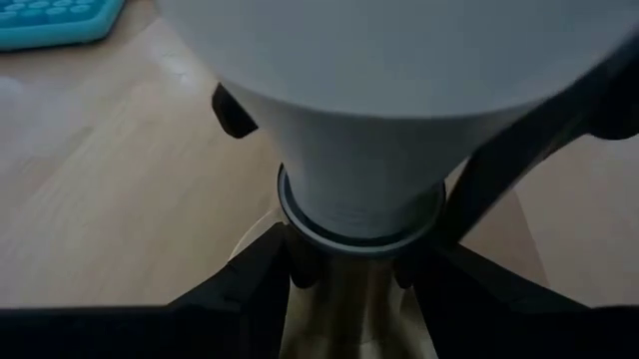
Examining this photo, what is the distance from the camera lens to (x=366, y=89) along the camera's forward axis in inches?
1.59

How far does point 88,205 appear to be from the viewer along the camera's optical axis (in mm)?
172

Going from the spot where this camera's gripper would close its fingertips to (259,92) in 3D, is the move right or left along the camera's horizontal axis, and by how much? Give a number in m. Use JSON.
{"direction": "left", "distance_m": 0.018}

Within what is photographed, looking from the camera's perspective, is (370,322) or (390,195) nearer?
(390,195)

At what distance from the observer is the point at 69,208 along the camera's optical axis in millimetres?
172

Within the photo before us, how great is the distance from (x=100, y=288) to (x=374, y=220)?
0.136 metres

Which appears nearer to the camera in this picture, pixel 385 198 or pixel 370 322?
pixel 385 198

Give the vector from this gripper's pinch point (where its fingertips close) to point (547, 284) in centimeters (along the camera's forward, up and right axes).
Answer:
(3.1, -2.6, 8.9)

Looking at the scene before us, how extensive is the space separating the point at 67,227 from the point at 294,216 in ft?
0.490

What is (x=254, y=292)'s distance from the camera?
6.2 centimetres

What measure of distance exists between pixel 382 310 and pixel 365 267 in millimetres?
39

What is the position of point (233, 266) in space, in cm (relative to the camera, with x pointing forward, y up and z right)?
(7.3, -1.9, -2.0)

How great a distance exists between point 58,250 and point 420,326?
169 mm

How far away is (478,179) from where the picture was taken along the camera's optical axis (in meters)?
0.061

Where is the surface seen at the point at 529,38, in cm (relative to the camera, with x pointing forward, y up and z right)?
(3.9, 1.8, 2.5)

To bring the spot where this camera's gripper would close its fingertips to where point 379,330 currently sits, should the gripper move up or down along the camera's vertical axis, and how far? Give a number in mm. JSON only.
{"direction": "down", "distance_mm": 35}

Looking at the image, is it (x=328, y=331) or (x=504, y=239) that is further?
(x=504, y=239)

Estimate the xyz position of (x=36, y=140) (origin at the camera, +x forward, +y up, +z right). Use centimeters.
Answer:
(20.9, 2.8, -18.7)

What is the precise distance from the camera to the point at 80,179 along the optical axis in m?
0.185

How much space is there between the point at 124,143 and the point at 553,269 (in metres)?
0.248

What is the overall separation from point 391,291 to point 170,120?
18.5 cm

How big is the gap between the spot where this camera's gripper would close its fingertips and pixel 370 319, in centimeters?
3.2

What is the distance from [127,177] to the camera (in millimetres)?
186

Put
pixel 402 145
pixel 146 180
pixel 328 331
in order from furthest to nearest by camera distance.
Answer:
pixel 146 180 → pixel 328 331 → pixel 402 145

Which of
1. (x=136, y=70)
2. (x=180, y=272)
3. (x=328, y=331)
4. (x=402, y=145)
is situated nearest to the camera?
(x=402, y=145)

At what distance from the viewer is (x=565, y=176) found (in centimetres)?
18.1

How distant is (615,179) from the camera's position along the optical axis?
0.179m
